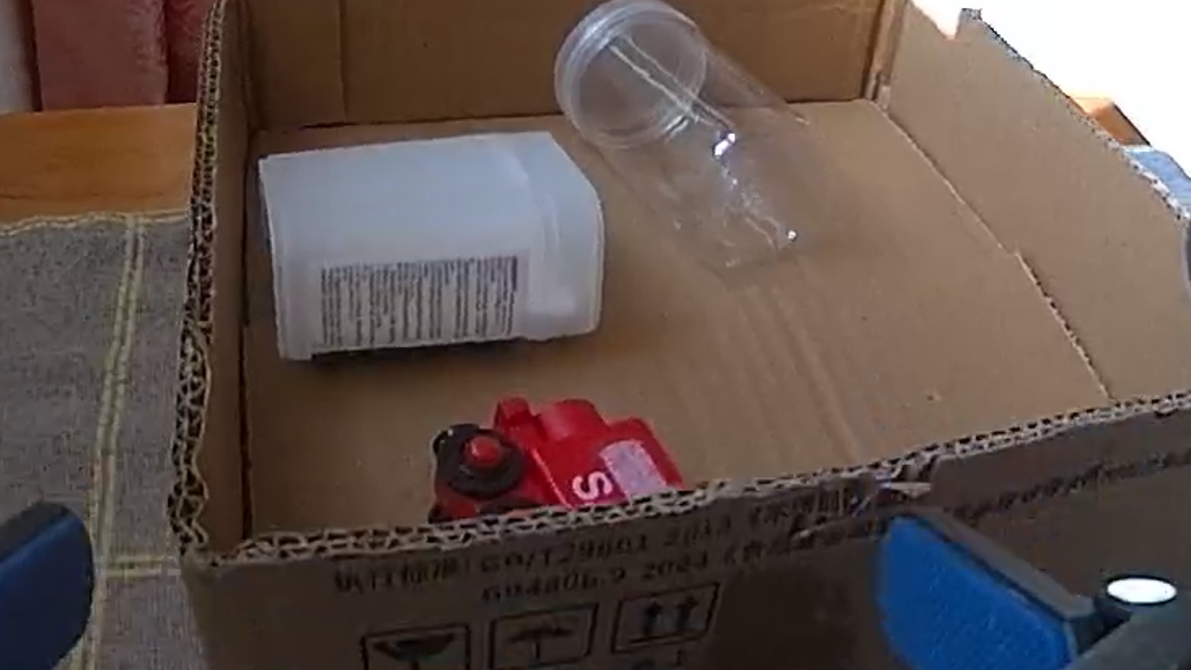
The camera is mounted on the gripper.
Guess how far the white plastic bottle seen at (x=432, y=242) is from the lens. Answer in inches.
11.7 inches.

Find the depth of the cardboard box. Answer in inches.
13.2 inches.

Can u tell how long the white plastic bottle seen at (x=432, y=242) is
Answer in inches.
3.3 inches.

